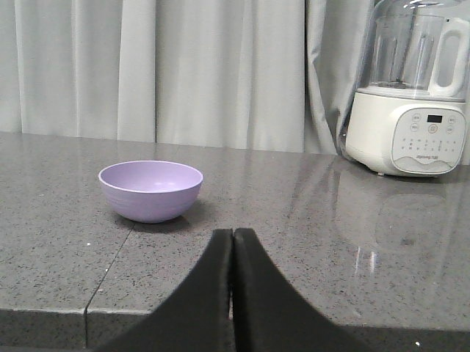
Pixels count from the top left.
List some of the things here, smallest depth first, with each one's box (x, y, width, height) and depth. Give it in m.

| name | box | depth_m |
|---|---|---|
| purple bowl | [98, 161, 105, 62] | 0.427 |
| white blender | [345, 0, 125, 176] | 0.716 |
| white curtain | [0, 0, 156, 142] | 0.879 |
| white curtain | [156, 0, 217, 153] | 0.907 |

